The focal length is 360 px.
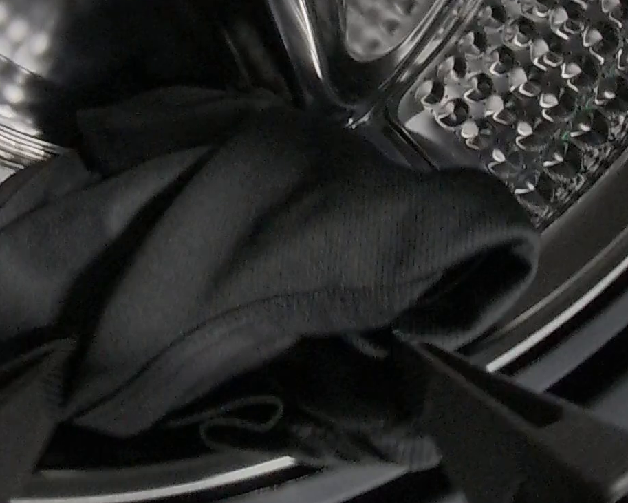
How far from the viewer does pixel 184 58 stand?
7.64 inches

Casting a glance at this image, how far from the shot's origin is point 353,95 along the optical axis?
0.951 feet

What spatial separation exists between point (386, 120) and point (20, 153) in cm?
30.4

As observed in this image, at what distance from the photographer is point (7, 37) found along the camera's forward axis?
0.438 ft

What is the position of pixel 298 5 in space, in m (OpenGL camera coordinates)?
(-0.004, 0.155, -0.193)

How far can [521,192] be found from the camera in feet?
0.932

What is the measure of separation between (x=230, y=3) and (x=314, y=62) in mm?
82

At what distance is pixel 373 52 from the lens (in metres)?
0.271

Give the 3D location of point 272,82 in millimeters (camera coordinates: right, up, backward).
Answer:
(-27, 121, -237)

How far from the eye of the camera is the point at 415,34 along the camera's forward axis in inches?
10.70

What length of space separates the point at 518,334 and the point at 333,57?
0.735 ft

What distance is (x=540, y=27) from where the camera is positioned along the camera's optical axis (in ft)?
0.782

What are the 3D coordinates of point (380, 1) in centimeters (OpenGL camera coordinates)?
(6.2, 18.9, -23.7)

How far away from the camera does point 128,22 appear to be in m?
0.160

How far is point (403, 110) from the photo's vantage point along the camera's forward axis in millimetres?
300

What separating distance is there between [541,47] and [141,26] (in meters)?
0.304

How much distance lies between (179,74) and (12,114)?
0.128m
